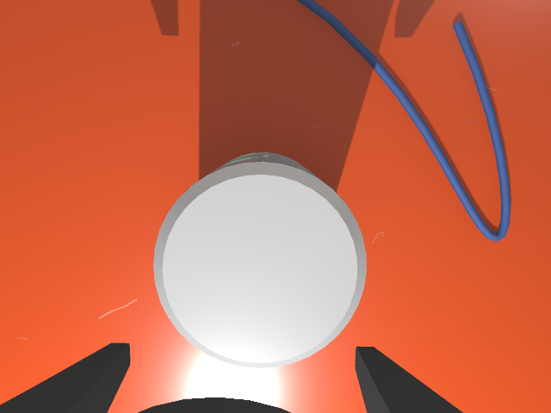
The can at pixel <260, 262>, left or right of the fingertips, and how much, in mm?
Answer:
6 millimetres to the right
Does the direction the gripper faces take it within 40 millimetres of the point at <288, 367>?
Answer:
Nope
By how much, and which way, is the point at <403, 231> off to the side of the gripper, in mm?
Answer:
87 millimetres to the right
Determine the left-right offset of the point at <465, 77> from the fingertips. [mm]
Answer:
118 millimetres to the right
Tell me the distance between the camera and the can at pixel <260, 262>. [mm]
Answer:
153 millimetres
What's the vertical misalignment between the gripper heading and the can at pixel <260, 262>, seen in the wrist cam, in mm?
Answer:
34 millimetres up
Along the direction of approach, how far does the point at <465, 77> lie ahead of the tips, in mm?
Answer:
114 millimetres
